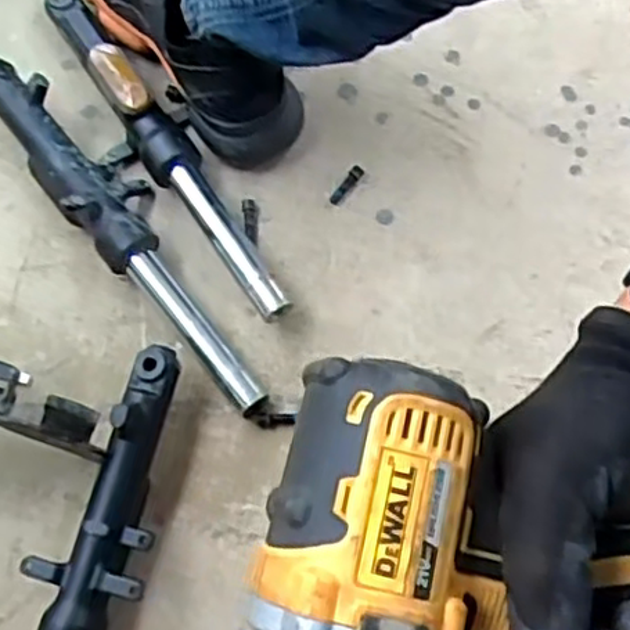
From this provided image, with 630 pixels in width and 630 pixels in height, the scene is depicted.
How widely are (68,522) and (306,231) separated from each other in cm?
28.3

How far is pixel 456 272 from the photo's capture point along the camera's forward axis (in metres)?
0.68

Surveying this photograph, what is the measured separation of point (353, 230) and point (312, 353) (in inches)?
4.22

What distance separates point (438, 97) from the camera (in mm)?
727

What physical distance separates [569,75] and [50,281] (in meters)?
0.47

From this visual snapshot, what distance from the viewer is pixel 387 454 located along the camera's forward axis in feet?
0.83

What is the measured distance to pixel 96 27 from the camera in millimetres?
737

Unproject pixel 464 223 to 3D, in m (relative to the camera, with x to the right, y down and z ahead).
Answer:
(0.121, -0.074, 0.688)

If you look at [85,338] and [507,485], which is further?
[85,338]

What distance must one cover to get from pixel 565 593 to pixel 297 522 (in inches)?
3.26

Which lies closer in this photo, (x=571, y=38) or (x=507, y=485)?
(x=507, y=485)

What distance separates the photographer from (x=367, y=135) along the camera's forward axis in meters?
0.72

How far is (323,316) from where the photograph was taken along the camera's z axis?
0.67 m

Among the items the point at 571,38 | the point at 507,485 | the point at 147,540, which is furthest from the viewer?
the point at 571,38

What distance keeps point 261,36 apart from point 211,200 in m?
0.14

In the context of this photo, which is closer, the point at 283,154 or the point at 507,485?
the point at 507,485

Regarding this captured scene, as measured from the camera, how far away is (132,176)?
70.9 cm

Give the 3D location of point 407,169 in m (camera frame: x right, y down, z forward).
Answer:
(0.077, -0.121, 0.708)

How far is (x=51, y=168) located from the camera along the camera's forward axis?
67.7 centimetres

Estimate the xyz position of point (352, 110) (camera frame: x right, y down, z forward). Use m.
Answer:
(0.032, -0.175, 0.725)

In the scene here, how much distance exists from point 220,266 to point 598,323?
0.41m

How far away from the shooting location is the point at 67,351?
2.207 feet

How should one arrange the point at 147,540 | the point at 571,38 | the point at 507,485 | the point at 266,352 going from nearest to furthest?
the point at 507,485
the point at 147,540
the point at 266,352
the point at 571,38
